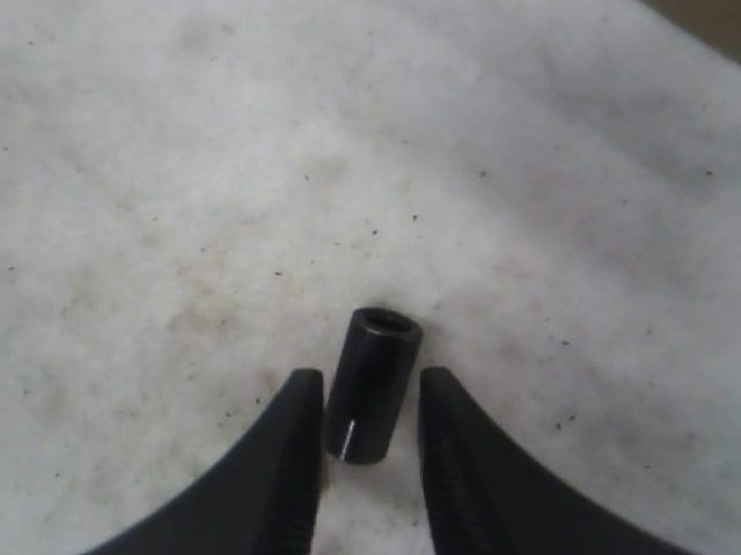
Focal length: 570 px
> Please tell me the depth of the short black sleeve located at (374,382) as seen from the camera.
13 cm
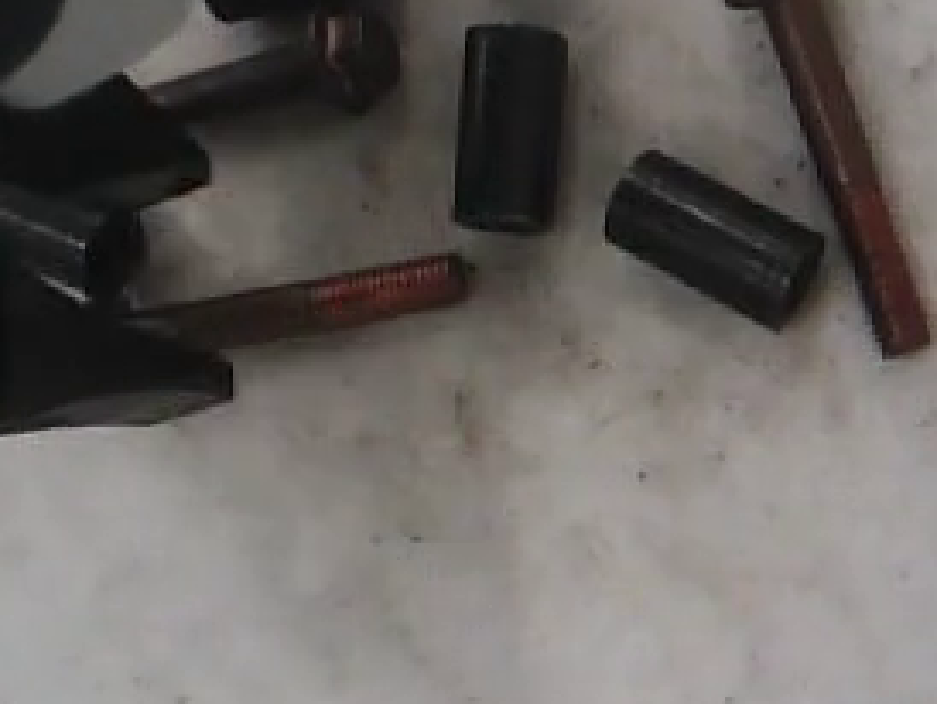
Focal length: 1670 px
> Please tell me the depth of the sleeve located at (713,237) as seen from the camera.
28 cm
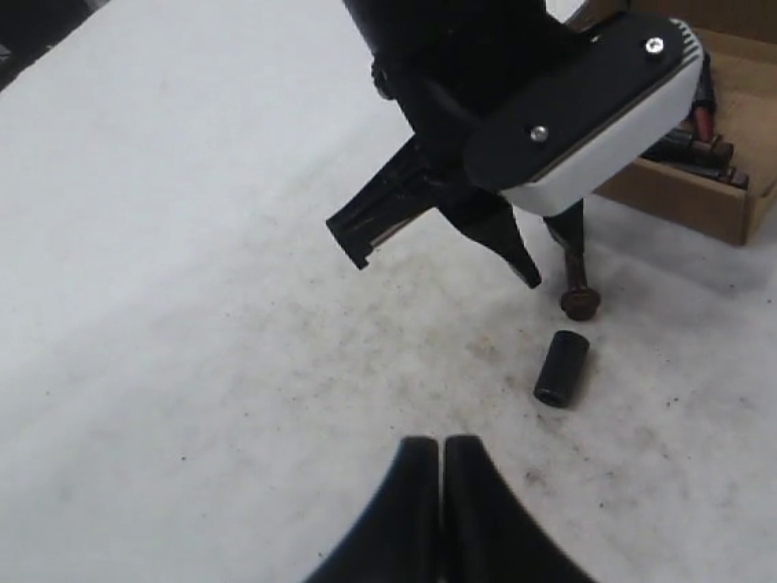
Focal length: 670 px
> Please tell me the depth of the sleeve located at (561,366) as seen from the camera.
32 cm
